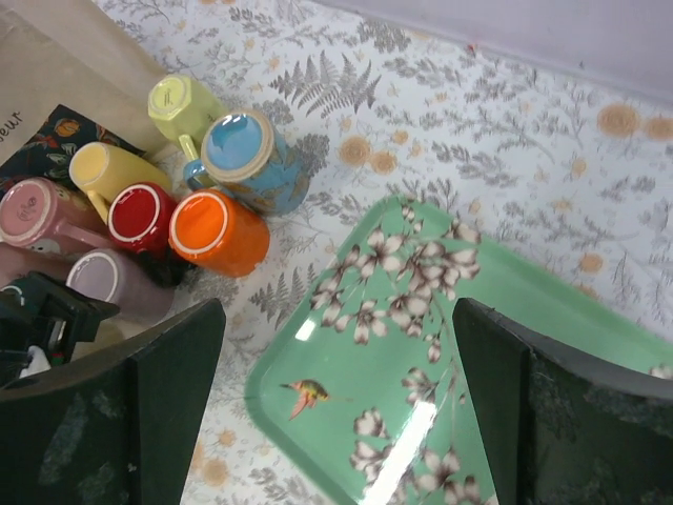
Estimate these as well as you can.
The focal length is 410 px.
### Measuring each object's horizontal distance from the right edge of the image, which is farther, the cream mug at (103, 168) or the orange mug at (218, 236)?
the cream mug

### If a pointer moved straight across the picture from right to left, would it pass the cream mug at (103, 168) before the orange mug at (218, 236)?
no

